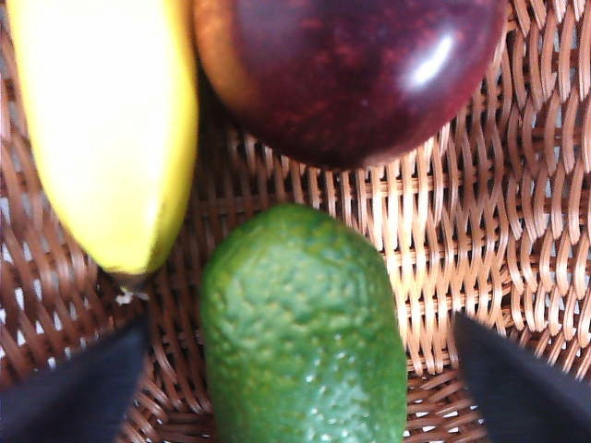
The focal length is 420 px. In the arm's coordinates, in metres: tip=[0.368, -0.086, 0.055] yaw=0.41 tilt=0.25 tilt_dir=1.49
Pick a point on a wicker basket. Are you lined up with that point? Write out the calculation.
Wicker basket: at (480, 230)
Spot straight below the gripper: (305, 322)
Gap right in the image ≈ 0.067 m
Gap up in the image ≈ 0.022 m
Image right, in the arm's axes = (cos(yaw), sin(yaw)) = (cos(0.41), sin(0.41)) = (0.917, 0.399)
Image up, in the arm's axes = (-sin(yaw), cos(yaw)) = (-0.399, 0.917)
Move = gap right * image right + gap up * image up = 0.067 * (0.917, 0.399) + 0.022 * (-0.399, 0.917) = (0.053, 0.047) m
Target = tip + move = (0.368, -0.086) + (0.053, 0.047) = (0.421, -0.039) m
Distance to move = sqrt(0.053^2 + 0.047^2) = 0.071 m
Lined up (within 0.02 m)? 0.071 >= 0.02, so no
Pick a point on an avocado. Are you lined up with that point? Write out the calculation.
Avocado: at (301, 332)
Spot straight below the gripper: (305, 322)
Gap right in the image ≈ -0.005 m
Gap up in the image ≈ 0.010 m (measured parallel to the ground, though from here the point appears below the landing spot)
Image right, in the arm's axes = (cos(yaw), sin(yaw)) = (cos(0.41), sin(0.41)) = (0.917, 0.399)
Image up, in the arm's axes = (-sin(yaw), cos(yaw)) = (-0.399, 0.917)
Move = gap right * image right + gap up * image up = -0.005 * (0.917, 0.399) + 0.010 * (-0.399, 0.917) = (-0.009, 0.007) m
Target = tip + move = (0.368, -0.086) + (-0.009, 0.007) = (0.359, -0.079) m
Distance to move = sqrt((-0.009)^2 + 0.007^2) = 0.011 m
Lined up (within 0.02 m)? 0.011 < 0.02, so yes
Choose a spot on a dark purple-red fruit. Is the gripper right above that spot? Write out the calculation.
Dark purple-red fruit: at (351, 75)
Spot straight below the gripper: (305, 322)
Gap right in the image ≈ 0.005 m
Gap up in the image ≈ 0.063 m
Image right, in the arm's axes = (cos(yaw), sin(yaw)) = (cos(0.41), sin(0.41)) = (0.917, 0.399)
Image up, in the arm's axes = (-sin(yaw), cos(yaw)) = (-0.399, 0.917)
Move = gap right * image right + gap up * image up = 0.005 * (0.917, 0.399) + 0.063 * (-0.399, 0.917) = (-0.021, 0.060) m
Target = tip + move = (0.368, -0.086) + (-0.021, 0.060) = (0.347, -0.026) m
Distance to move = sqrt((-0.021)^2 + 0.060^2) = 0.064 m
Lined up (within 0.02 m)? 0.064 >= 0.02, so no
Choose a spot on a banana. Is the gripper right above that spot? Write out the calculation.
Banana: at (112, 128)
Spot straight below the gripper: (305, 322)
Gap right in the image ≈ -0.046 m
Gap up in the image ≈ 0.055 m
Image right, in the arm's axes = (cos(yaw), sin(yaw)) = (cos(0.41), sin(0.41)) = (0.917, 0.399)
Image up, in the arm's axes = (-sin(yaw), cos(yaw)) = (-0.399, 0.917)
Move = gap right * image right + gap up * image up = -0.046 * (0.917, 0.399) + 0.055 * (-0.399, 0.917) = (-0.064, 0.032) m
Target = tip + move = (0.368, -0.086) + (-0.064, 0.032) = (0.304, -0.054) m
Distance to move = sqrt((-0.064)^2 + 0.032^2) = 0.072 m
Lined up (within 0.02 m)? 0.072 >= 0.02, so no
